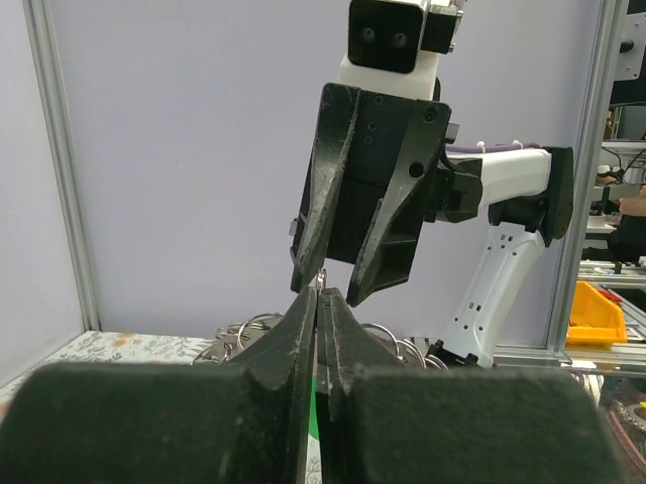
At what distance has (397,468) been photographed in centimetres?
2.8

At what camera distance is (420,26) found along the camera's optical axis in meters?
0.21

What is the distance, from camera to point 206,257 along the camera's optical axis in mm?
855

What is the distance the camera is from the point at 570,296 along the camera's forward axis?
2.517ft

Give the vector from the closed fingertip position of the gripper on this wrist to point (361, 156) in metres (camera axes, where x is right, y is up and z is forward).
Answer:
(0.025, 0.071, 0.079)

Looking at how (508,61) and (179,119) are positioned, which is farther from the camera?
(179,119)

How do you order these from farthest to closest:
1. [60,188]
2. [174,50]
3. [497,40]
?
1. [60,188]
2. [174,50]
3. [497,40]

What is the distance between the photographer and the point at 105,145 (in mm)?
813

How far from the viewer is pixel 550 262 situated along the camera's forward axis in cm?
77.0

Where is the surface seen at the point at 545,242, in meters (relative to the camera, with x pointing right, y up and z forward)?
(0.292, 0.006, 0.517)

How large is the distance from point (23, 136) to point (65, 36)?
213 mm

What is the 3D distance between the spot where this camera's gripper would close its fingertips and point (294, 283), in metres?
0.02

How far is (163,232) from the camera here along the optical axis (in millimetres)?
852

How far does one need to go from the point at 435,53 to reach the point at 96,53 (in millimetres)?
794

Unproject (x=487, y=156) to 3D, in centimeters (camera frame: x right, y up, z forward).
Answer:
(17.0, 9.5, 41.1)

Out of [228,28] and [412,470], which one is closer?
[412,470]

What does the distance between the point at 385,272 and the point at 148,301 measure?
82.1cm

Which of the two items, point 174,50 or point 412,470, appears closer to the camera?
point 412,470

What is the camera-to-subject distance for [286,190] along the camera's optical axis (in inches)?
31.33

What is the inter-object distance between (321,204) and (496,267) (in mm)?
399

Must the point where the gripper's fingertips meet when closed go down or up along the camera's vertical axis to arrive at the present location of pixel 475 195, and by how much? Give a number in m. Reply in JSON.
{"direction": "up", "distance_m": 0.065}

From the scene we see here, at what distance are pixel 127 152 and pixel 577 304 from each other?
1.08 meters

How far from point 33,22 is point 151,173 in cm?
34.3

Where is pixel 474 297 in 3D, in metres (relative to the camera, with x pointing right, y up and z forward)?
(0.197, -0.067, 0.516)

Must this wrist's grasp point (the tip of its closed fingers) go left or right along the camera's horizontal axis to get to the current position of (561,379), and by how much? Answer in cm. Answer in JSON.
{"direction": "right", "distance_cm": 2.4}

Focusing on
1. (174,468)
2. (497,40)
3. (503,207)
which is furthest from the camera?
(497,40)

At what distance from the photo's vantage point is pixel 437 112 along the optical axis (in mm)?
205
